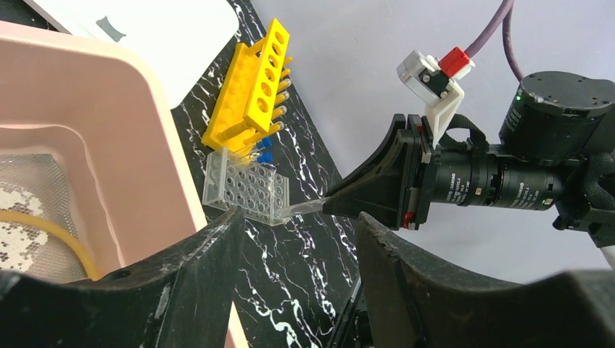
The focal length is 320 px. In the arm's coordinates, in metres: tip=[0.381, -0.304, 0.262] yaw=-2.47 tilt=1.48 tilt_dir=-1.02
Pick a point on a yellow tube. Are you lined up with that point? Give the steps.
Yellow tube: pixel (32, 220)
Where the gripper would land if it went straight down: (82, 282)
Gap right in the image ~ -0.056 m
Gap up in the image ~ 0.033 m
Image right, in the arm's axes = (cos(yaw), sin(yaw)) = (cos(-2.47), sin(-2.47)) = (-0.783, -0.622)
Image up, in the arm's axes = (-sin(yaw), cos(yaw)) = (0.622, -0.783)
Move = gap right * image right + gap up * image up = -0.056 * (-0.783, -0.622) + 0.033 * (0.622, -0.783) = (0.064, 0.009) m
New position = tip + move = (0.381, -0.304) + (0.064, 0.009) = (0.445, -0.295) m
Length of the move = sqrt(0.064**2 + 0.009**2) = 0.065 m
Lined up (within 0.02 m)? 0.065 >= 0.02, so no
